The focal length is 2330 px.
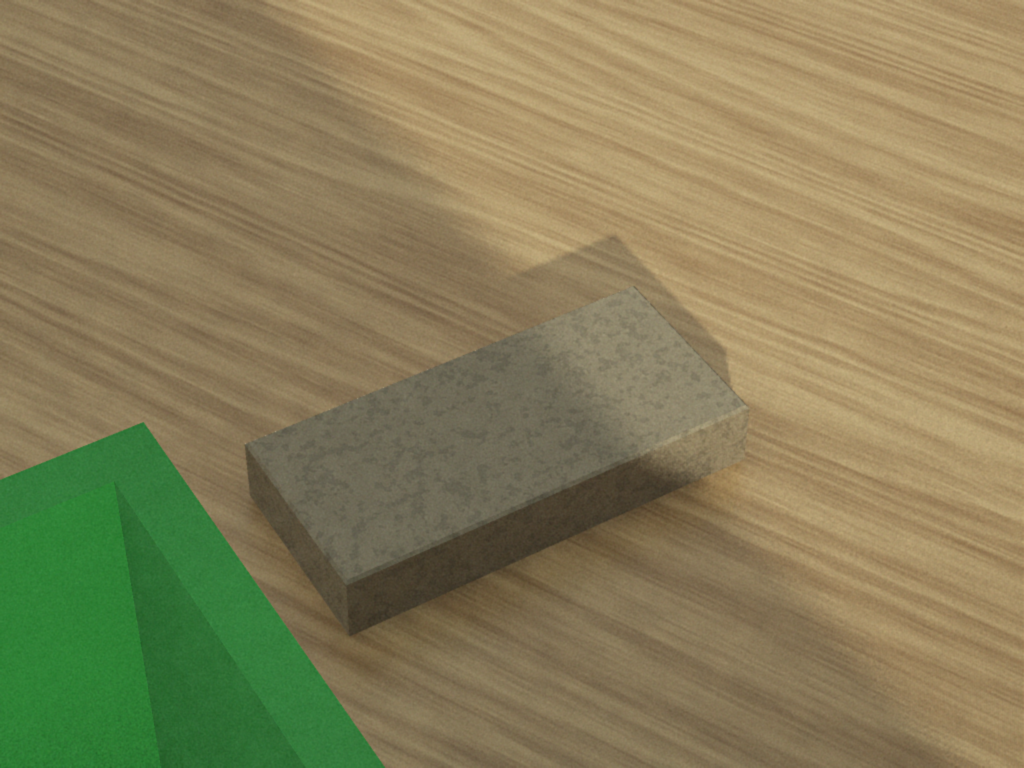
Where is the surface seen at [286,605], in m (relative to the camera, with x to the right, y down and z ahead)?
(-0.054, 0.053, 0.559)

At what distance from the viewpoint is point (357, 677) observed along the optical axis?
0.543 metres

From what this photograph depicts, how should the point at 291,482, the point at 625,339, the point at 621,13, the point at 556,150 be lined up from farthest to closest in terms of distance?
the point at 621,13 → the point at 556,150 → the point at 625,339 → the point at 291,482

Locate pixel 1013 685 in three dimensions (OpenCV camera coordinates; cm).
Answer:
(11.7, 7.0, 54.3)

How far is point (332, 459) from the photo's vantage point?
0.565m

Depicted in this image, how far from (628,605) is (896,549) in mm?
69

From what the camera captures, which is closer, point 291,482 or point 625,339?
point 291,482

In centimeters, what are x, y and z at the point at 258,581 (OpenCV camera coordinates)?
(-6.1, 4.8, 56.4)

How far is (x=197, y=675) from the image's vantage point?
13.95 inches

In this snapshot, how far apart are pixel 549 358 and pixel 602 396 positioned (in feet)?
0.062

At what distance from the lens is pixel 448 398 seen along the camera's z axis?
1.905ft

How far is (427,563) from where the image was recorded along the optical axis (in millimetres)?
549

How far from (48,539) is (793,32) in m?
0.424

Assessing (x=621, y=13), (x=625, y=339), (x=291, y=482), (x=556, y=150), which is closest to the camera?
(x=291, y=482)

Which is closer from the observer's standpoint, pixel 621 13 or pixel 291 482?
pixel 291 482

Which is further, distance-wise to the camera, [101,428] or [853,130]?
[853,130]

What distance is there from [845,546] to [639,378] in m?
0.066

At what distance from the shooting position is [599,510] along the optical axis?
1.881ft

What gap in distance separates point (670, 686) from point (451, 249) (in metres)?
0.163

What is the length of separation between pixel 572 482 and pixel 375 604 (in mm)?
56

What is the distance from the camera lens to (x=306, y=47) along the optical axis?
0.718 metres

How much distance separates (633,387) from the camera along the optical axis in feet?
1.916

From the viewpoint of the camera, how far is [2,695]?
37.2cm
